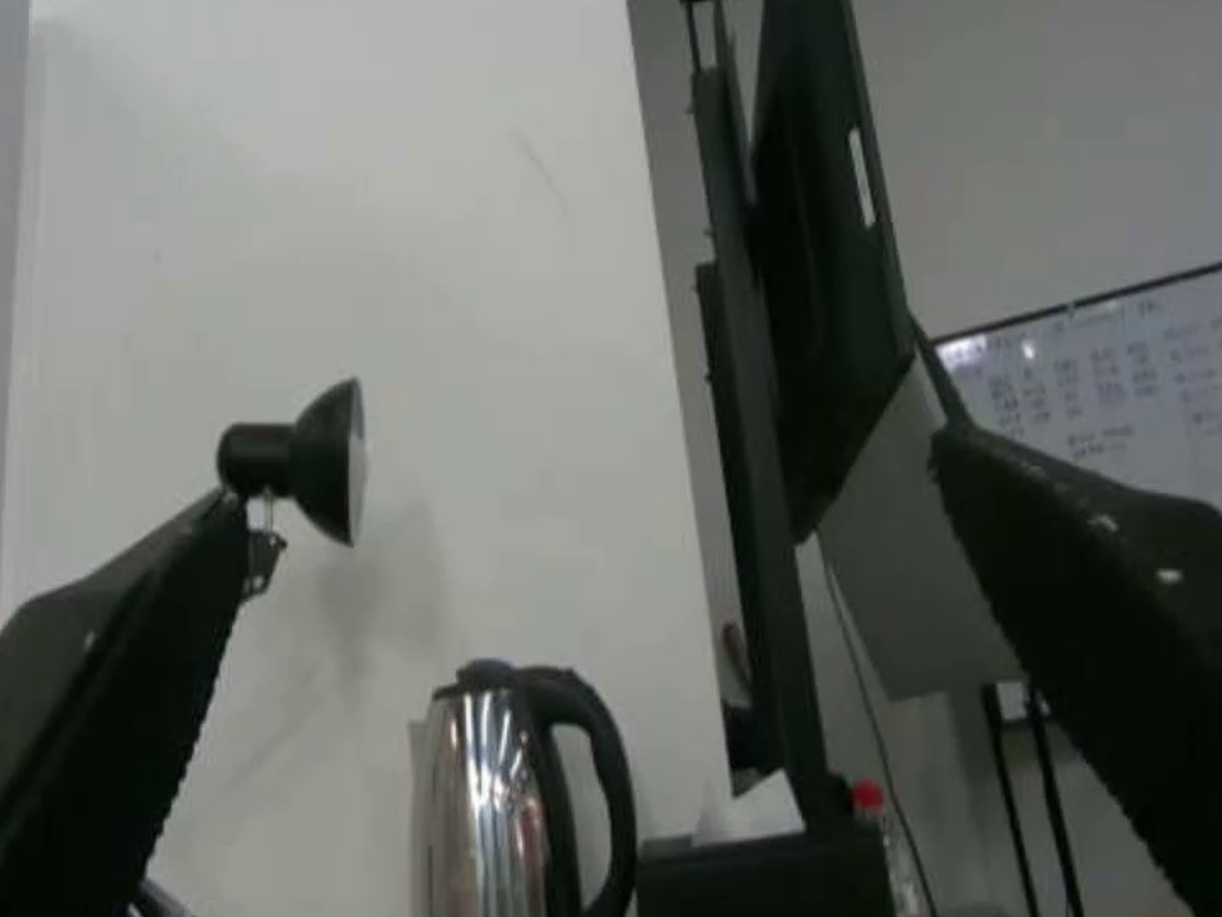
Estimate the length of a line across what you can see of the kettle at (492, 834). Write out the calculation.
True size ≈ 19.8 cm
Edge pixels: (414, 834), (634, 834)
Apparent size = 634 - 414 = 220 px
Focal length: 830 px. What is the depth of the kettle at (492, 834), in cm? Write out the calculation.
Depth = focal length * true size / apparent size = 830 * 19.8 / 220 = 74.7 cm
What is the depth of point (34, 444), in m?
1.042
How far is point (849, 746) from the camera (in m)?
2.551
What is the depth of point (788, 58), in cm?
95.9
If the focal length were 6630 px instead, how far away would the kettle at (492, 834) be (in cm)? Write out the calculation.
Depth = focal length * true size / apparent size = 6630 * 19.8 / 220 = 596.7 cm
